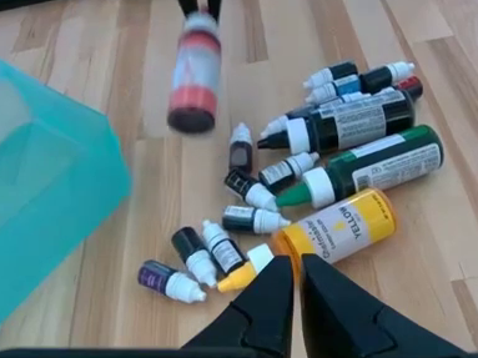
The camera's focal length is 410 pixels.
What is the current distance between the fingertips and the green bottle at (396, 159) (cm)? It measures 19.1 cm.
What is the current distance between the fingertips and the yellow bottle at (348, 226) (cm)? It measures 14.9 cm.
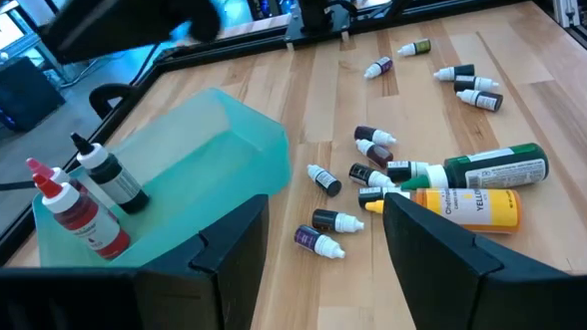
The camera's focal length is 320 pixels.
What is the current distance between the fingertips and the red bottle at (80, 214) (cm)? It measures 30.6 cm.
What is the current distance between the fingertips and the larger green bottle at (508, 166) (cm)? It measures 23.6 cm.
